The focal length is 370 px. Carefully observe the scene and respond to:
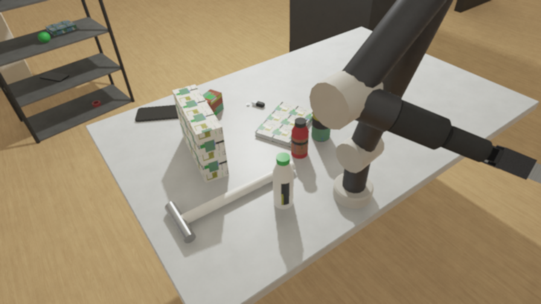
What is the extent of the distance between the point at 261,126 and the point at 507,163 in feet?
2.224

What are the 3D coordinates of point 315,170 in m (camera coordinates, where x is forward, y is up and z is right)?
(0.945, -0.047, 0.116)

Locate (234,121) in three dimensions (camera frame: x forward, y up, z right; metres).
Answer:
(1.114, 0.093, -0.109)

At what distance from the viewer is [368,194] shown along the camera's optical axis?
83.1cm

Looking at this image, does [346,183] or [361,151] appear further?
[346,183]

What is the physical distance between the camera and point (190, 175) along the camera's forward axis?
37.16 inches

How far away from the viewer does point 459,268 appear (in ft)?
4.625

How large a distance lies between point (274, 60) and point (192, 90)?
53.6cm

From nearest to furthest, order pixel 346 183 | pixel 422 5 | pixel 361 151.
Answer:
pixel 422 5
pixel 361 151
pixel 346 183

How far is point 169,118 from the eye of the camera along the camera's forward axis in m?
1.128

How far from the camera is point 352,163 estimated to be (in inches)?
30.10

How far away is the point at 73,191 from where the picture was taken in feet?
5.819

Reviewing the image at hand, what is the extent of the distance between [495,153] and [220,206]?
1.848 ft

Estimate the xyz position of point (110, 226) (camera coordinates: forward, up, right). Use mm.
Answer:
(1608, -327, -701)

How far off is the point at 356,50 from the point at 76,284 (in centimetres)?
141.5

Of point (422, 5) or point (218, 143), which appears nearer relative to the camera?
point (422, 5)

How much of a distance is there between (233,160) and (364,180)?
0.353 meters

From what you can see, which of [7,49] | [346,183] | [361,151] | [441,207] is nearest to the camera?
[361,151]

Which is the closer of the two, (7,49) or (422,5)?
(422,5)

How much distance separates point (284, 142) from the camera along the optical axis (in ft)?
3.339

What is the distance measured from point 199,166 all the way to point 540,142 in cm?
191.5

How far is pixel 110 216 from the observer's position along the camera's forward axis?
1.649 metres

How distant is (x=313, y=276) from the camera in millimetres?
1401
